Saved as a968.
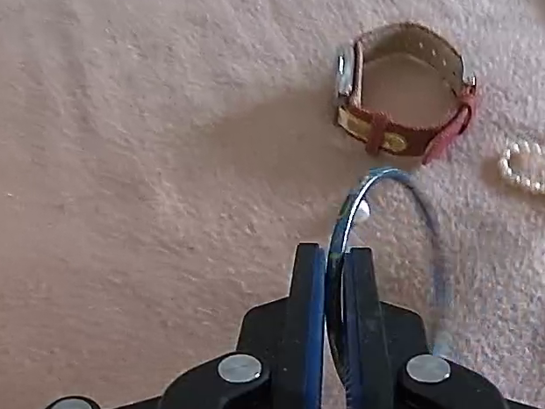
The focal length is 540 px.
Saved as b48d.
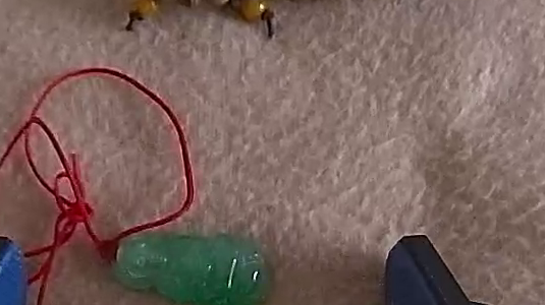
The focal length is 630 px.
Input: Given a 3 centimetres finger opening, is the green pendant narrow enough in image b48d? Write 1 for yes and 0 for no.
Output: 1
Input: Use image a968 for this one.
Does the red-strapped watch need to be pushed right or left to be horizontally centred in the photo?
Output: Left.
